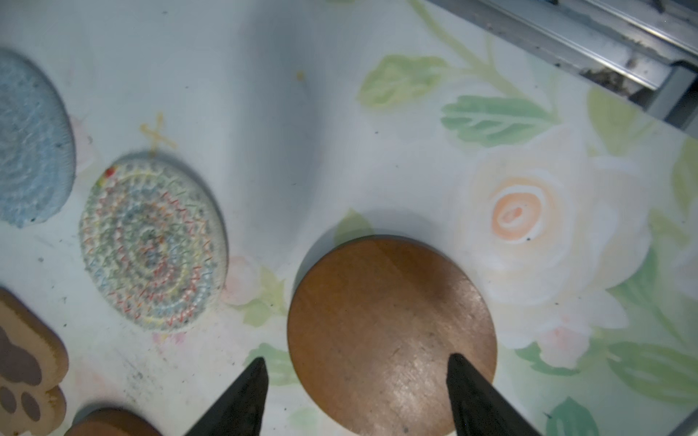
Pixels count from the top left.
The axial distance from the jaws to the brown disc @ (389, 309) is 3 cm.
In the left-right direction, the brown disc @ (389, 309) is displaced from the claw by 2 cm to the right.
